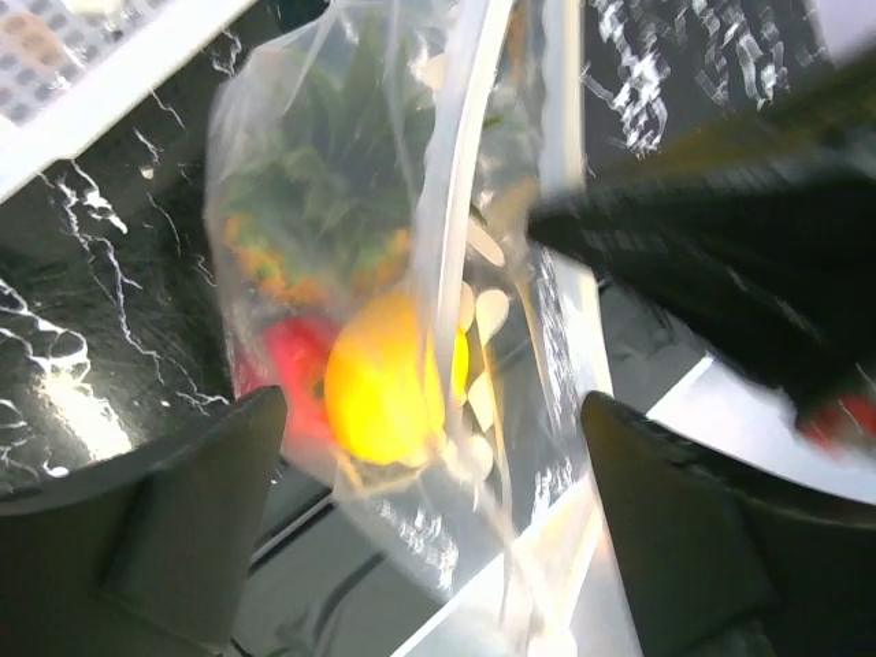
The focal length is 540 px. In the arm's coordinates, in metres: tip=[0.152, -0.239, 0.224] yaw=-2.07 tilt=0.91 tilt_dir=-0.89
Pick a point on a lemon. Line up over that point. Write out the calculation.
Lemon: at (385, 409)
Spot straight below the gripper: (289, 348)
Error right in the image ≈ 0.023 m
Error up in the image ≈ -0.022 m
Image right, in the arm's axes = (cos(yaw), sin(yaw)) = (cos(-2.07), sin(-2.07)) = (-0.479, -0.878)
Image up, in the arm's axes = (-sin(yaw), cos(yaw)) = (0.878, -0.479)
Move = error right · image right + error up · image up = 0.023 · (-0.479, -0.878) + (-0.022) · (0.878, -0.479) = (-0.030, -0.010) m
Target = tip + move = (0.152, -0.239) + (-0.030, -0.010) = (0.122, -0.249) m
Length of the move = √((-0.030)² + (-0.010)²) = 0.032 m
Already lined up (within 0.02 m)? 0.032 ≥ 0.02, so no
